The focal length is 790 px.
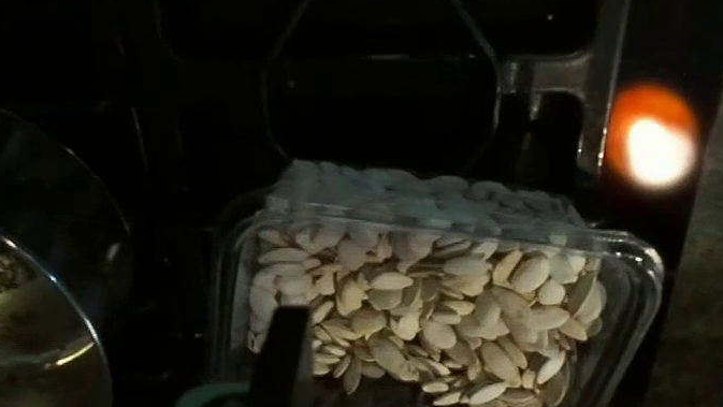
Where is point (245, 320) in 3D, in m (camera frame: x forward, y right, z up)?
(0.367, -0.054, -0.055)

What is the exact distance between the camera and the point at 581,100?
38.1cm

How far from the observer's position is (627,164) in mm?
417

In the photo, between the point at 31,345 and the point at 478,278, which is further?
the point at 31,345

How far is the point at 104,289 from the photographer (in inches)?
12.83

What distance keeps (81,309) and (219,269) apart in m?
0.068

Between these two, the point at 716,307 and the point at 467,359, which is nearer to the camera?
the point at 467,359

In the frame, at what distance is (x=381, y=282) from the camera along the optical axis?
35.4 centimetres

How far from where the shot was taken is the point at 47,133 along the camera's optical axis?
0.362 m

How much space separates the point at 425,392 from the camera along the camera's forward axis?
0.382 meters

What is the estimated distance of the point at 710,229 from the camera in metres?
0.457

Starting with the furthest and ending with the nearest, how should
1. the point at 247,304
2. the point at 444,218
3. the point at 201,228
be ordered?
1. the point at 201,228
2. the point at 247,304
3. the point at 444,218

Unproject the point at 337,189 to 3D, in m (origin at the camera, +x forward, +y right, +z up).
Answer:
(0.335, -0.010, 0.006)

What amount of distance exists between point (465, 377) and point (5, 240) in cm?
21.4

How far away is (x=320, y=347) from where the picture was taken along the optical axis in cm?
37.9

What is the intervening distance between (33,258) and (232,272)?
8.7 cm

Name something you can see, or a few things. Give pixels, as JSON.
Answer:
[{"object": "clear tub", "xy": [631, 298]}]

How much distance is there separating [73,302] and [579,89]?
0.802 feet
